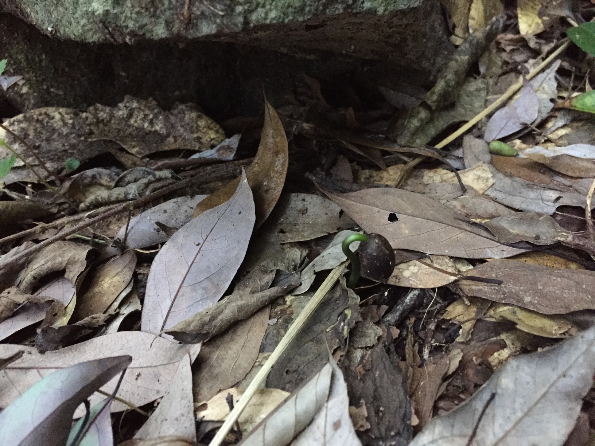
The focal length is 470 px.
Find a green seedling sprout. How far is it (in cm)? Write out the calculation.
Location: (353, 257)
Opposite edges: (352, 287), (353, 234)
Apparent size = √((353 - 352)² + (287 - 234)²) = 53 px
Real size ≈ 2.2 cm
Distance = focal length × real size / apparent size = 470 × 2.2 / 53 = 19.5 cm
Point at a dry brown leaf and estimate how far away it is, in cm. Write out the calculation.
Location: (419, 223)
Opposite edges: (325, 191), (519, 252)
Apparent size = √((519 - 325)² + (252 - 191)²) = 203 px
Real size ≈ 9.3 cm
Distance = focal length × real size / apparent size = 470 × 9.3 / 203 = 21.5 cm
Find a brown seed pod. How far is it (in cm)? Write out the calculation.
Location: (376, 258)
Opposite edges: (372, 234), (380, 281)
Apparent size = √((380 - 372)² + (281 - 234)²) = 48 px
Real size ≈ 1.9 cm
Distance = focal length × real size / apparent size = 470 × 1.9 / 48 = 18.6 cm
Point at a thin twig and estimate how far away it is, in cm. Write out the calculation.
Location: (484, 112)
Opposite edges: (395, 182), (569, 44)
Apparent size = √((569 - 395)² + (182 - 44)²) = 222 px
Real size ≈ 12.9 cm
Distance = focal length × real size / apparent size = 470 × 12.9 / 222 = 27.3 cm
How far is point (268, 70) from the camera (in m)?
0.303
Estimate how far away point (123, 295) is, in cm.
21.4
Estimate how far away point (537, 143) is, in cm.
25.6
